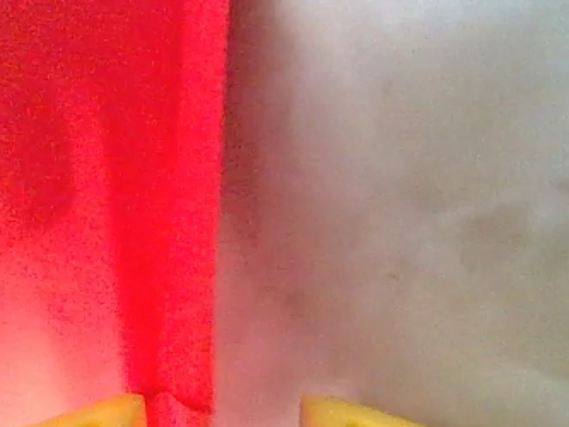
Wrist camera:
camera-to-point 306,93 distance: 10 cm
camera-to-point 361,248 distance: 10 cm
camera-to-point 463,284 distance: 9 cm
